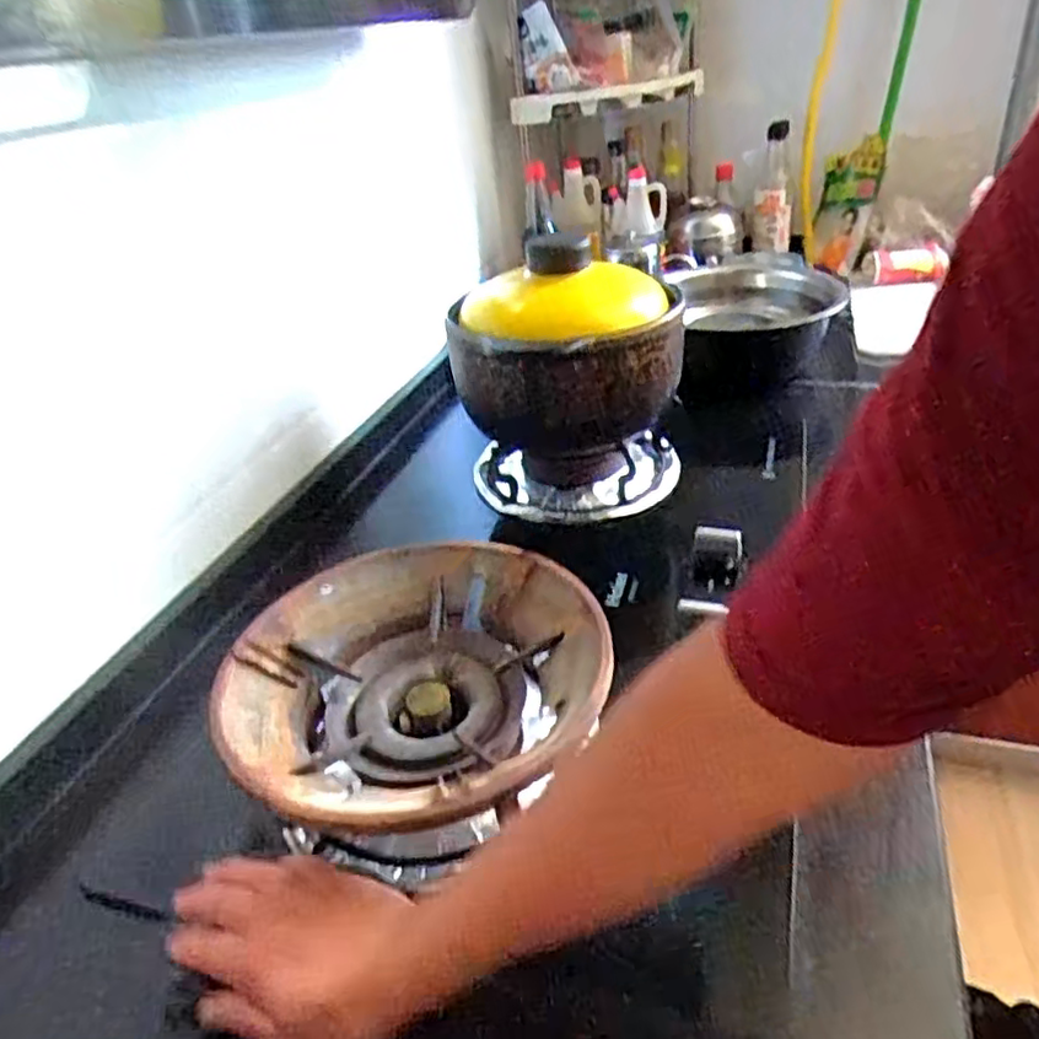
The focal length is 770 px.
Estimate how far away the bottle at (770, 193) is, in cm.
135.3
